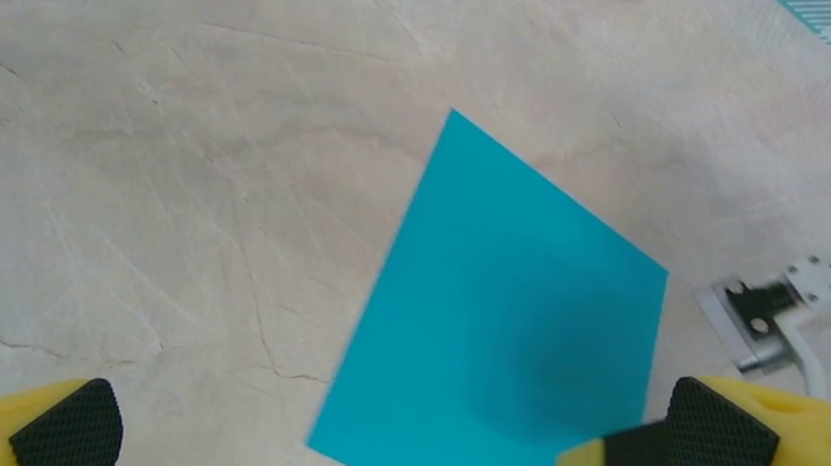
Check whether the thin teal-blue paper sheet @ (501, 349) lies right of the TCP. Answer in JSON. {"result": true}
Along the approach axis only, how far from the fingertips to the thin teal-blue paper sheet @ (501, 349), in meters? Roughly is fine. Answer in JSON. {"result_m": 0.16}
